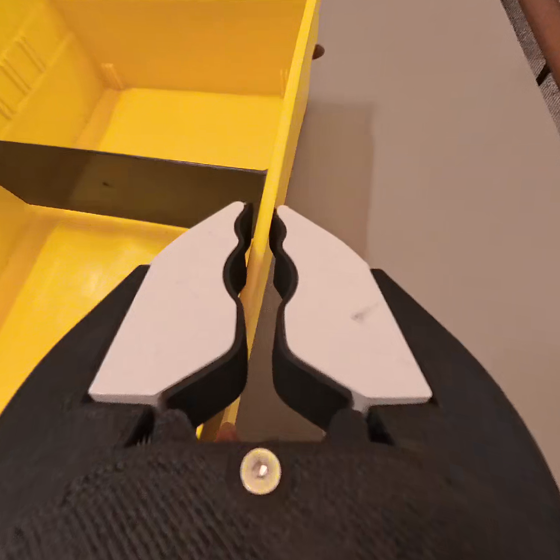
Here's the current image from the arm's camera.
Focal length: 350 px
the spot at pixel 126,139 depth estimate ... 10.3 inches.
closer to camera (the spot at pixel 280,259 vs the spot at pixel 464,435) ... The spot at pixel 464,435.
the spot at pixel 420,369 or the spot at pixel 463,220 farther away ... The spot at pixel 463,220.
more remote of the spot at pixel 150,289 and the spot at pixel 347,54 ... The spot at pixel 347,54.
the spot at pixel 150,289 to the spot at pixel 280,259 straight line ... 1.5 inches.
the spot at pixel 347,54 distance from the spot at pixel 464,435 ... 11.9 inches.
